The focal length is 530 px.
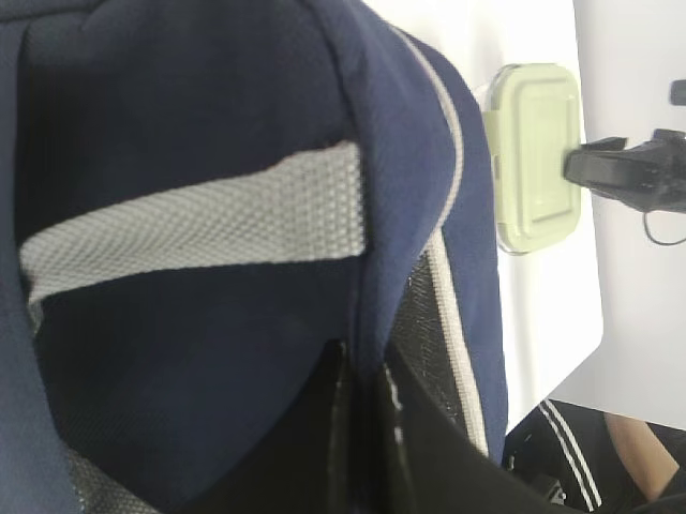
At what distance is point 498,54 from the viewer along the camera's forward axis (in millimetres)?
585

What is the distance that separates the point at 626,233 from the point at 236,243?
2.694 feet

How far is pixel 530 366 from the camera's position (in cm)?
64.4

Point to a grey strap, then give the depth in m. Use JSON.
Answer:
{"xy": [205, 220], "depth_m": 0.092}

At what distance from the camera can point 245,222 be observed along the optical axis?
3.56 inches

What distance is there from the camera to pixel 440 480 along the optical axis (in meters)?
0.068

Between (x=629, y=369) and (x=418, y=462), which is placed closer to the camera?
(x=418, y=462)

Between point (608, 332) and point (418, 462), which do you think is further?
point (608, 332)

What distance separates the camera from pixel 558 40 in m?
0.688

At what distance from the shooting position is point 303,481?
6.7 centimetres

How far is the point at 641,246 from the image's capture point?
776mm

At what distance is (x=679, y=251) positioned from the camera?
0.742 meters

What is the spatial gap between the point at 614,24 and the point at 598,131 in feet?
0.471

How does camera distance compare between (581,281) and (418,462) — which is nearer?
(418,462)

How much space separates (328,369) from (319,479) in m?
0.033

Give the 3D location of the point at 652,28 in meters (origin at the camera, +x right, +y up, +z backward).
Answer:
(0.404, 0.277, -0.695)

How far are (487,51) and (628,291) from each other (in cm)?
45.4

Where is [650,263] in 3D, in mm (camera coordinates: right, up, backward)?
(445, -35, -772)
